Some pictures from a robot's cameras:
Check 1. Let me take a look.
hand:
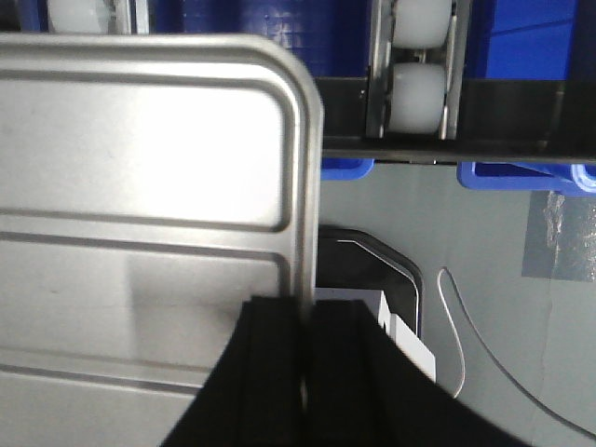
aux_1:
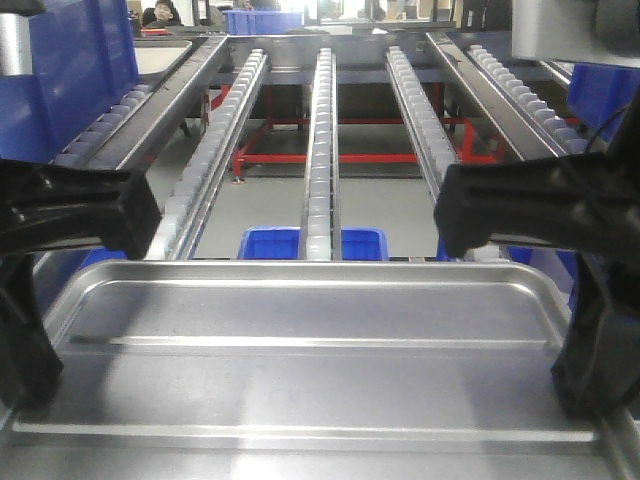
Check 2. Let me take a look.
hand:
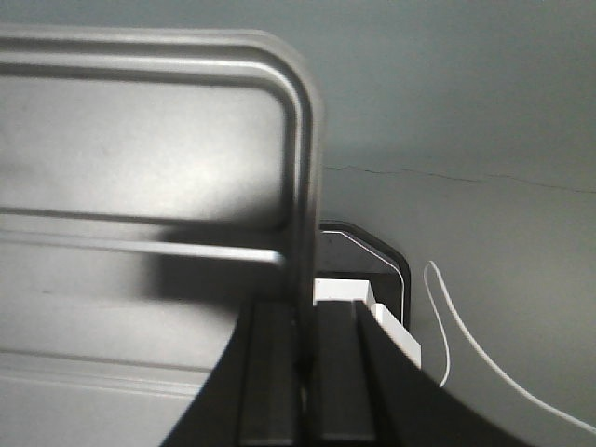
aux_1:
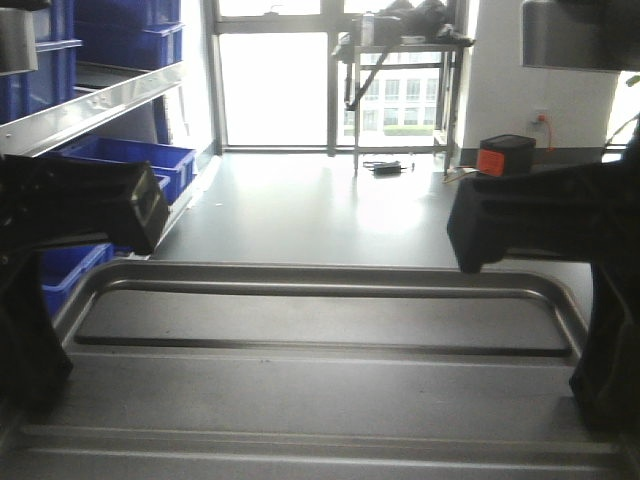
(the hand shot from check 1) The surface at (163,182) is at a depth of 14.2 centimetres.
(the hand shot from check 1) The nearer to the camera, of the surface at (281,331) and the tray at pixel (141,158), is the surface at (281,331).
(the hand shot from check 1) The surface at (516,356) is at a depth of 102.0 centimetres.
